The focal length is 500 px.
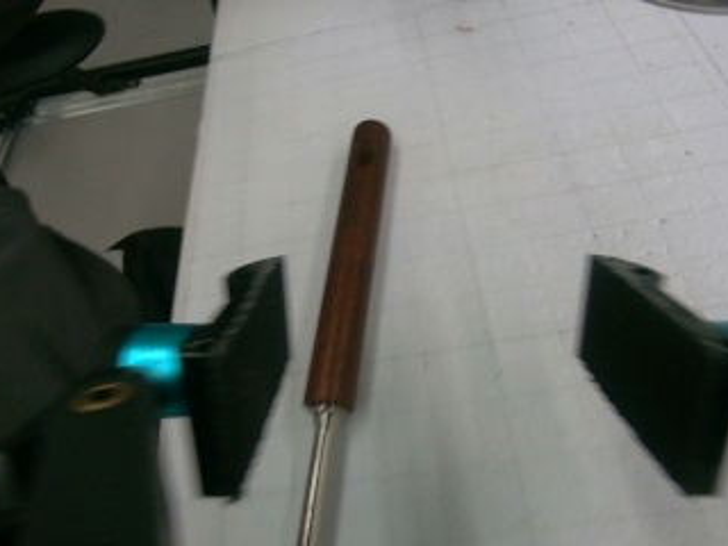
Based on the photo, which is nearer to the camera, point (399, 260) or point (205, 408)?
point (205, 408)

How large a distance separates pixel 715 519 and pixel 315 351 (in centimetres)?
12.6

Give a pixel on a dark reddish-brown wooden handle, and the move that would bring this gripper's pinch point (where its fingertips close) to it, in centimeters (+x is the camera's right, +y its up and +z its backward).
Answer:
[351, 267], offset (-1.8, 0.8, -7.1)

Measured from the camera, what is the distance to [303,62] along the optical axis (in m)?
0.271

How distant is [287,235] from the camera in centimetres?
21.2

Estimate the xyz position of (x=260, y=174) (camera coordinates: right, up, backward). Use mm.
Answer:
(-48, 46, -234)

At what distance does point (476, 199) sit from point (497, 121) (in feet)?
0.149

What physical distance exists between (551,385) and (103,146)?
1368mm

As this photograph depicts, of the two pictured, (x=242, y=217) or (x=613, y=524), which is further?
(x=242, y=217)

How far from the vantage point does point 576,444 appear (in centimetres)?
14.9

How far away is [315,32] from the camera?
28.3 centimetres

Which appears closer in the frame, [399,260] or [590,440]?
[590,440]

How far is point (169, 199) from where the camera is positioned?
3.675 ft

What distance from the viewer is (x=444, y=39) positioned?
10.18 inches

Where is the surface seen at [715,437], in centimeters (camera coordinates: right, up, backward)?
(4.8, -2.3, -6.5)

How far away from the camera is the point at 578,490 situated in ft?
0.467

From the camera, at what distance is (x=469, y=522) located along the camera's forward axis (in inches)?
5.68

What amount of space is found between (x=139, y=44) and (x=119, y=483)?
5.550ft
